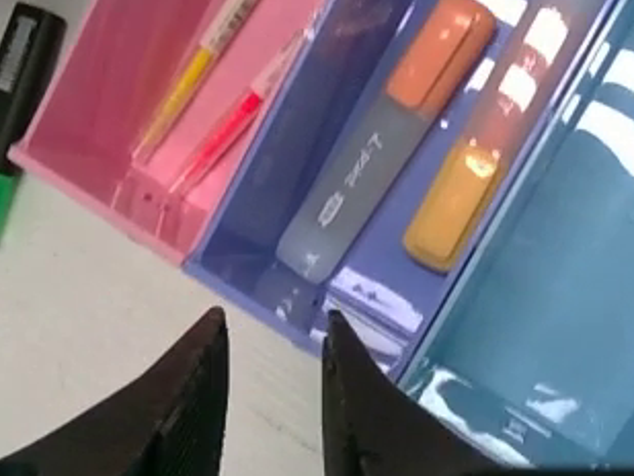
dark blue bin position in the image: column 513, row 21
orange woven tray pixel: No orange woven tray visible
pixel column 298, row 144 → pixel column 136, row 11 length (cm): 8
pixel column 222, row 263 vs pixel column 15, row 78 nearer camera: pixel column 222, row 263
